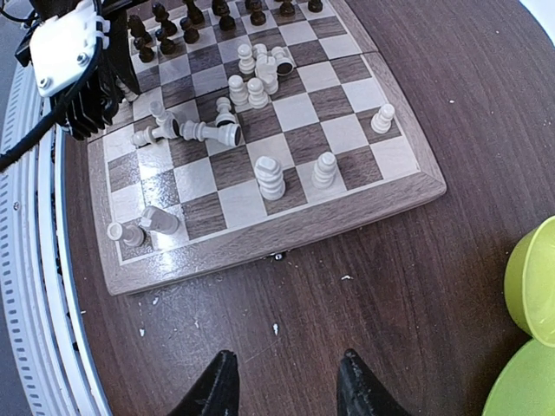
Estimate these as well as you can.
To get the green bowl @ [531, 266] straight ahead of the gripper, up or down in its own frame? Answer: down
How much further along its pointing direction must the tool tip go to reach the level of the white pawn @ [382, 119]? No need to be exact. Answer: 15 centimeters
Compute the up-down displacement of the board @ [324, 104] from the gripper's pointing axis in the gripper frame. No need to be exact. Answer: up: 7 centimeters
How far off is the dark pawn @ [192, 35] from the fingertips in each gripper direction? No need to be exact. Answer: left: 9 centimeters; up: 14 centimeters; forward: 23 centimeters
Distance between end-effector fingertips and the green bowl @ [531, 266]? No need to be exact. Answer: 26 centimeters
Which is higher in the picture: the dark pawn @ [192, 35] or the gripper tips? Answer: the dark pawn @ [192, 35]
